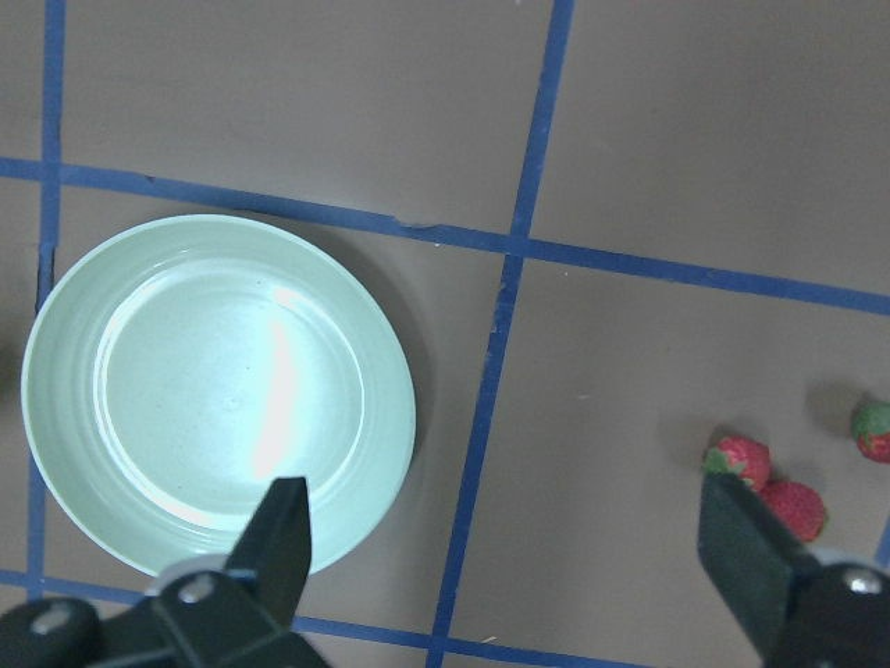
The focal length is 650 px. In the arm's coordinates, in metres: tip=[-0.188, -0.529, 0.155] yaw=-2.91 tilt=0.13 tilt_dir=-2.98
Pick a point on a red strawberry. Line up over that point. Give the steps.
Red strawberry: pixel (737, 455)
Where the gripper would land: (444, 339)
Offset right in the image ~ 0.148 m
Offset up in the image ~ -0.064 m
Image right, in the arm's axes = (cos(yaw), sin(yaw)) = (cos(-2.91), sin(-2.91)) = (-0.973, -0.230)
Image up, in the arm's axes = (-sin(yaw), cos(yaw)) = (0.230, -0.973)
Move = offset right * image right + offset up * image up = 0.148 * (-0.973, -0.230) + (-0.064) * (0.230, -0.973) = (-0.159, 0.028) m
Goal = tip + move = (-0.188, -0.529) + (-0.159, 0.028) = (-0.347, -0.501) m
Length of the move = sqrt((-0.159)**2 + 0.028**2) = 0.161 m
Already lined up (within 0.02 m)? 0.161 >= 0.02, so no
